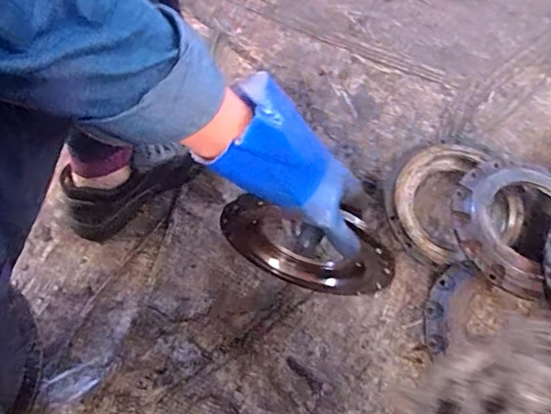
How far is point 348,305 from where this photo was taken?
2.256ft

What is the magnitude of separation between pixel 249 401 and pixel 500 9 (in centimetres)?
74.7

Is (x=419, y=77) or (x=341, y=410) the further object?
(x=419, y=77)

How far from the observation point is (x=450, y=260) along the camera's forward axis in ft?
2.250

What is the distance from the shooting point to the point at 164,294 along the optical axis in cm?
67.5

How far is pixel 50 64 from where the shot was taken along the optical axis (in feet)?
0.977

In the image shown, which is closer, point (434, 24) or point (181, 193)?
point (181, 193)

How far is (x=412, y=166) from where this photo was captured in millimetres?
728

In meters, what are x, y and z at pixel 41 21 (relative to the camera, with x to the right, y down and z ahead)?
(-0.133, -0.105, 0.280)

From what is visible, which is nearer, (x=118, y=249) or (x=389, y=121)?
(x=118, y=249)

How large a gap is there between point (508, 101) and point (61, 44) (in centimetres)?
70.5

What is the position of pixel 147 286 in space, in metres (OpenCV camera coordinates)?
(-0.177, 0.109, 0.681)

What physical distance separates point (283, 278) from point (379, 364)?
172mm

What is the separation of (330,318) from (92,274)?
33.7 cm

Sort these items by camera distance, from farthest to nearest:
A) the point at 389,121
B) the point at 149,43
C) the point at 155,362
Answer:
the point at 389,121
the point at 155,362
the point at 149,43

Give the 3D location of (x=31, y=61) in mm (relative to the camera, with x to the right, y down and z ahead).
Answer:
(-143, -85, 289)

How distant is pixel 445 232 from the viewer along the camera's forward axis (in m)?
0.728

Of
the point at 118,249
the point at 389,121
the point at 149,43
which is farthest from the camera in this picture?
the point at 389,121

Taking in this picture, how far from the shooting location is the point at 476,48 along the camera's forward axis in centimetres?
82.7

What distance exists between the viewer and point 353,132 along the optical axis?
771mm

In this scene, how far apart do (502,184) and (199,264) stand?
44.2 cm

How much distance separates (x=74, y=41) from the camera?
0.982ft

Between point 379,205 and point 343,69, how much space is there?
244mm
